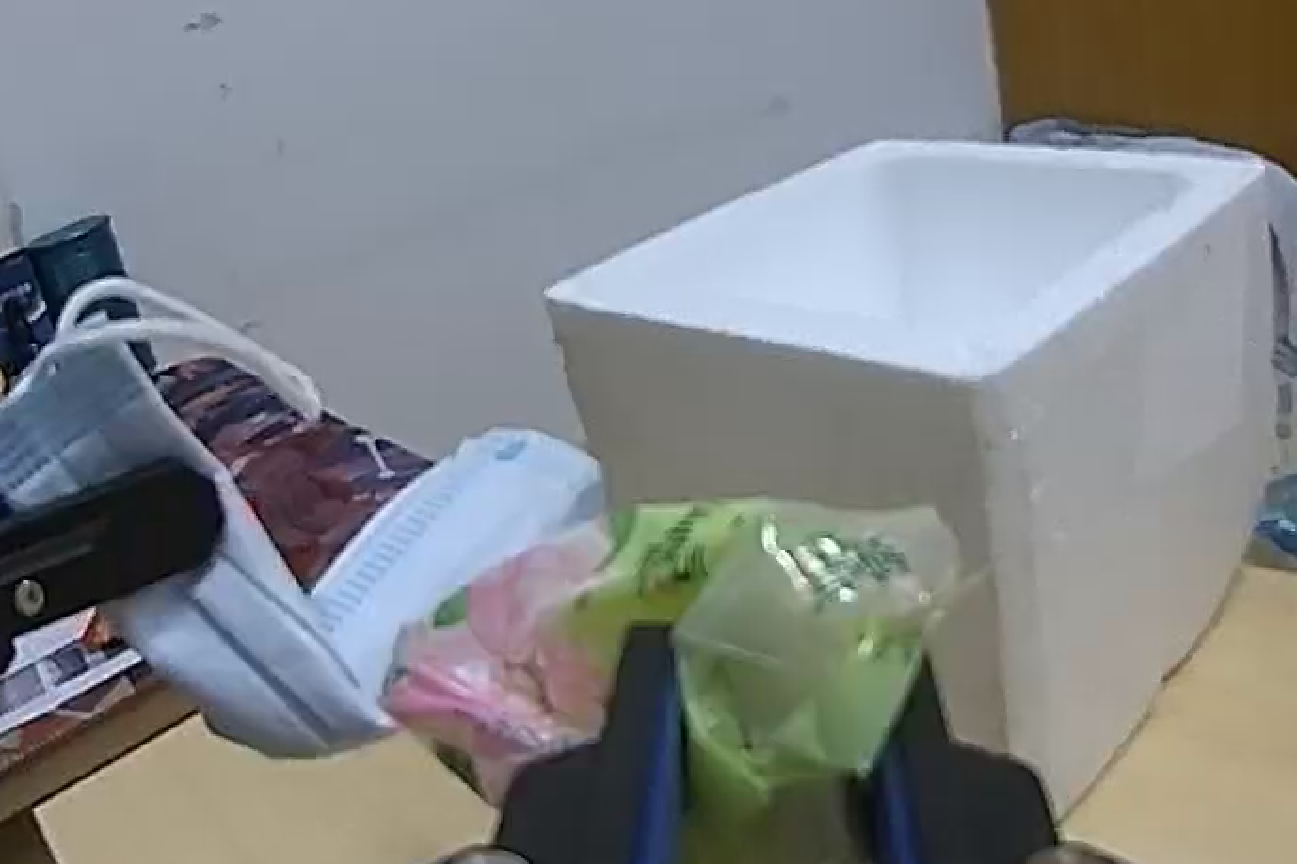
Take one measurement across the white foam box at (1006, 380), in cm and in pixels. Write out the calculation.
Physical size ~ 22.1 cm
Opposite edges: (741, 198), (1245, 544)
Size in the image = sqrt((1245 - 741)**2 + (544 - 198)**2) = 611 px
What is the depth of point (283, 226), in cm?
108.3
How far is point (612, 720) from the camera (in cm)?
10.0
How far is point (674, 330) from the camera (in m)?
0.319
